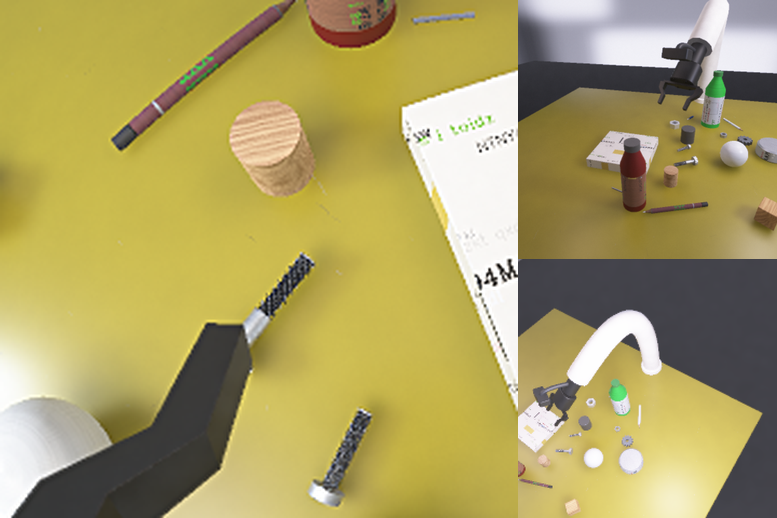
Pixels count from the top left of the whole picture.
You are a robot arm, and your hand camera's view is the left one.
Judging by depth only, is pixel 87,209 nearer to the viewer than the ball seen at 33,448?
no
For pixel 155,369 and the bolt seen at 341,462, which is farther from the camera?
Pixel 155,369 lies farther out.
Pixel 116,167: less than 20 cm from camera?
no
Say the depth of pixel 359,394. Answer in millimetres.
Estimated at 245 mm.
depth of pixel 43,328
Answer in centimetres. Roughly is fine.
Close to 30 cm.
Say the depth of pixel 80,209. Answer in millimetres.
Pixel 80,209 sits about 307 mm away.
